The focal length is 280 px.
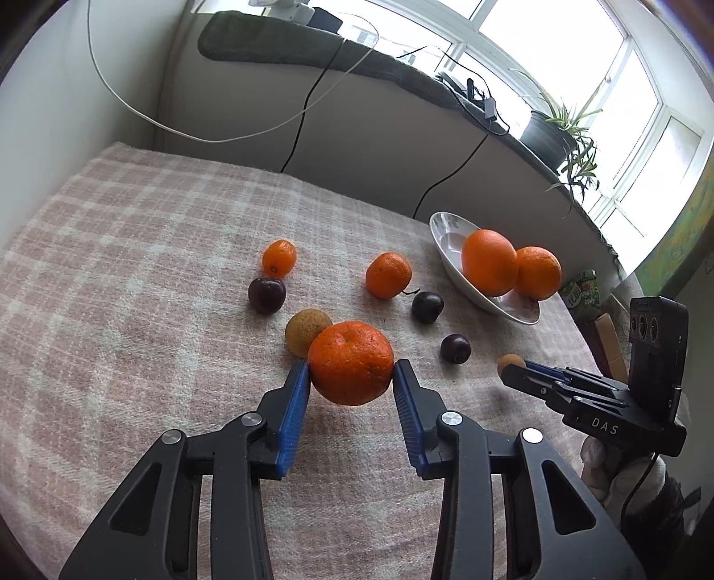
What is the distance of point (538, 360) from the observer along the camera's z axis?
27.2cm

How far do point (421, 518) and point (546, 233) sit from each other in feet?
2.343

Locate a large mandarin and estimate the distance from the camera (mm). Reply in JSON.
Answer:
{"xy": [350, 357], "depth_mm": 113}

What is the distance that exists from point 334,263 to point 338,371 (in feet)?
0.425

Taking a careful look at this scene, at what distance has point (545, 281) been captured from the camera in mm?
251

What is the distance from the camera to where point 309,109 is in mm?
336

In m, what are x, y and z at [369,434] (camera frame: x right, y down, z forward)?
(0.010, 0.077, 0.140)

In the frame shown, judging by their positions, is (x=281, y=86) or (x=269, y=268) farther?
(x=281, y=86)

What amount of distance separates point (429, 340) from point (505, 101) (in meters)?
1.383

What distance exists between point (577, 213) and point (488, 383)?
64.6 centimetres

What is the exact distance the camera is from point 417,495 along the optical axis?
12.3cm

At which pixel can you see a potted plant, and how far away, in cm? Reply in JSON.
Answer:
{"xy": [557, 130], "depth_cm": 40.4}

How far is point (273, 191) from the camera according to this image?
0.847ft

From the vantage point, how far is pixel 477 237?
0.269 meters

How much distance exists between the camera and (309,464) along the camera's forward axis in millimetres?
116

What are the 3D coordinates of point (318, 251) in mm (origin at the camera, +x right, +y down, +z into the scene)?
(-28, -38, 229)

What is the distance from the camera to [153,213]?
0.577 ft

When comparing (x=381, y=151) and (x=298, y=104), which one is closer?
(x=298, y=104)

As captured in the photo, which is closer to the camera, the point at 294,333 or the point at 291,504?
the point at 291,504
